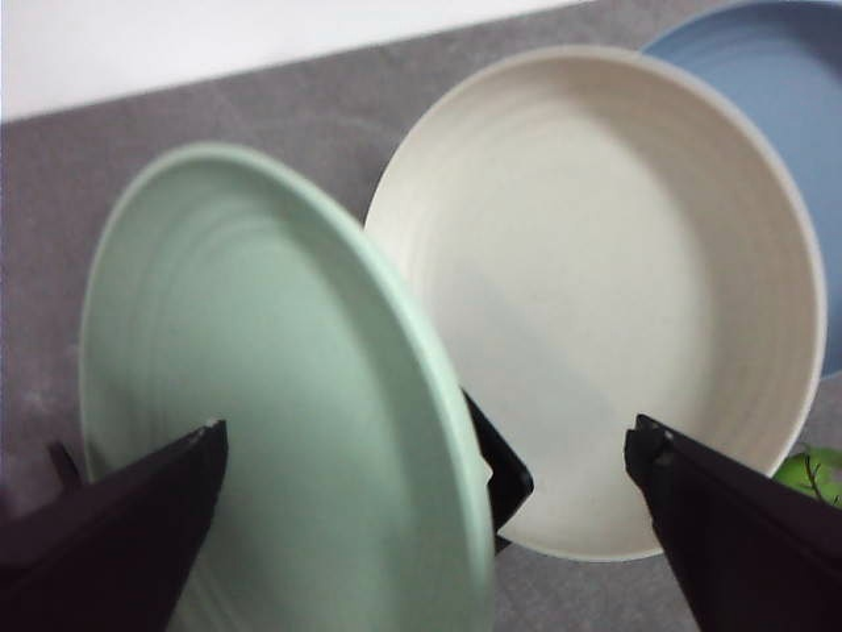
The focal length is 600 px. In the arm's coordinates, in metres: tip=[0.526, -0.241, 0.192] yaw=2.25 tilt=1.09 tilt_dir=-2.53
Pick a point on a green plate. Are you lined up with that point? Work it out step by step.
Green plate: pixel (244, 306)
Spot straight below the gripper: (430, 437)
Gap right in the image ~ -0.052 m
Gap up in the image ~ 0.050 m
Image right, in the arm's axes = (cos(yaw), sin(yaw)) = (cos(2.25), sin(2.25)) = (-0.628, 0.778)
Image up, in the arm's axes = (-sin(yaw), cos(yaw)) = (-0.778, -0.628)
Move = gap right * image right + gap up * image up = -0.052 * (-0.628, 0.778) + 0.050 * (-0.778, -0.628) = (-0.006, -0.072) m
Goal = tip + move = (0.526, -0.241) + (-0.006, -0.072) = (0.520, -0.313) m
Length of the move = sqrt((-0.006)**2 + (-0.072)**2) = 0.072 m
Lined up (within 0.02 m)? 0.072 >= 0.02, so no
